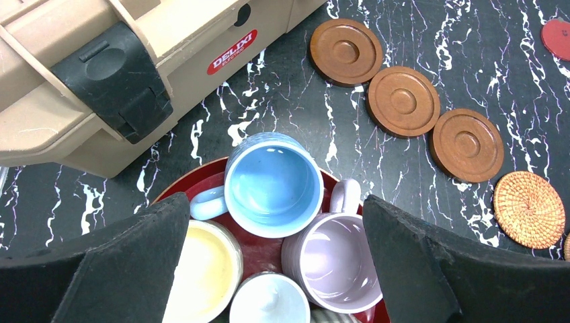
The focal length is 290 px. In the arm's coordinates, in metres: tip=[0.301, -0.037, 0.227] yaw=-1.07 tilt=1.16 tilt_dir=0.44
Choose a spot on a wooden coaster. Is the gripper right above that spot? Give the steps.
Wooden coaster: at (402, 101)
Going straight down, the gripper lands at: (257, 220)
Gap right in the picture ≈ 0.209 m
Gap up in the picture ≈ 0.178 m
Picture right, in the arm's axes = (cos(yaw), sin(yaw)) = (cos(-1.07), sin(-1.07)) = (0.480, -0.877)
Picture up, in the arm's axes = (-sin(yaw), cos(yaw)) = (0.877, 0.480)
Move = gap right × picture right + gap up × picture up = 0.209 × (0.480, -0.877) + 0.178 × (0.877, 0.480) = (0.256, -0.098) m
Goal = tip + move = (0.301, -0.037) + (0.256, -0.098) = (0.557, -0.135) m
Distance to move = √(0.256² + (-0.098)²) = 0.274 m
Lined up (within 0.02 m)? 0.274 ≥ 0.02, so no
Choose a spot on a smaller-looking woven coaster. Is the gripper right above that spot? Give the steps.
Smaller-looking woven coaster: at (529, 208)
Going straight down, the gripper lands at: (257, 220)
Gap right in the picture ≈ 0.382 m
Gap up in the picture ≈ 0.028 m
Picture right, in the arm's axes = (cos(yaw), sin(yaw)) = (cos(-1.07), sin(-1.07)) = (0.480, -0.877)
Picture up, in the arm's axes = (-sin(yaw), cos(yaw)) = (0.877, 0.480)
Move = gap right × picture right + gap up × picture up = 0.382 × (0.480, -0.877) + 0.028 × (0.877, 0.480) = (0.208, -0.322) m
Goal = tip + move = (0.301, -0.037) + (0.208, -0.322) = (0.509, -0.359) m
Distance to move = √(0.208² + (-0.322)²) = 0.383 m
Lined up (within 0.02 m)? 0.383 ≥ 0.02, so no
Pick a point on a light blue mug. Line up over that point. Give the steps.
Light blue mug: at (269, 193)
Going straight down, the gripper lands at: (257, 220)
Gap right in the picture ≈ 0.016 m
Gap up in the picture ≈ 0.034 m
Picture right, in the arm's axes = (cos(yaw), sin(yaw)) = (cos(-1.07), sin(-1.07)) = (0.480, -0.877)
Picture up, in the arm's axes = (-sin(yaw), cos(yaw)) = (0.877, 0.480)
Move = gap right × picture right + gap up × picture up = 0.016 × (0.480, -0.877) + 0.034 × (0.877, 0.480) = (0.037, 0.002) m
Goal = tip + move = (0.301, -0.037) + (0.037, 0.002) = (0.338, -0.035) m
Distance to move = √(0.037² + 0.002²) = 0.037 m
Lined up to begin with (within 0.02 m)? 0.037 ≥ 0.02, so no
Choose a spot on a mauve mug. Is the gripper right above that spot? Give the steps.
Mauve mug: at (327, 262)
Going straight down, the gripper lands at: (257, 220)
Gap right in the picture ≈ 0.087 m
Gap up in the picture ≈ -0.042 m
Picture right, in the arm's axes = (cos(yaw), sin(yaw)) = (cos(-1.07), sin(-1.07)) = (0.480, -0.877)
Picture up, in the arm's axes = (-sin(yaw), cos(yaw)) = (0.877, 0.480)
Move = gap right × picture right + gap up × picture up = 0.087 × (0.480, -0.877) + (-0.042) × (0.877, 0.480) = (0.005, -0.096) m
Goal = tip + move = (0.301, -0.037) + (0.005, -0.096) = (0.306, -0.133) m
Distance to move = √(0.005² + (-0.096)²) = 0.096 m
Lined up (within 0.02 m)? 0.096 ≥ 0.02, so no
